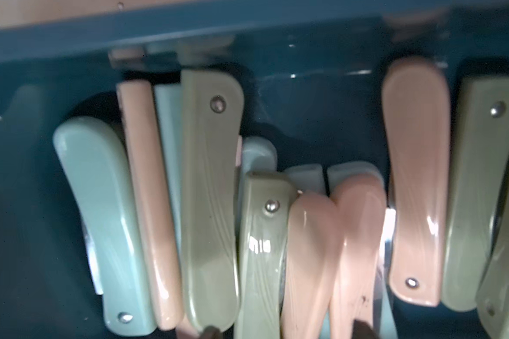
Question: How long is the pink knife handle @ (416, 92) at its longest point? Answer in inches.
Answer: It comes to about 3.8 inches.

Question: Looking at this photo, what's the depth of the pink knife handle @ (416, 92)? Answer in inches.
Answer: The camera is 4.1 inches from the pink knife handle @ (416, 92).

